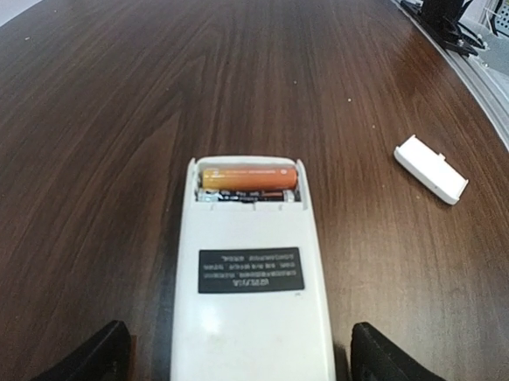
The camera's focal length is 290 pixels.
the orange battery offset left or right: 0.005 meters to the right
Fingers up or down in cam image for the orange battery: up
tool tip to the orange battery along axis: 0.059 meters
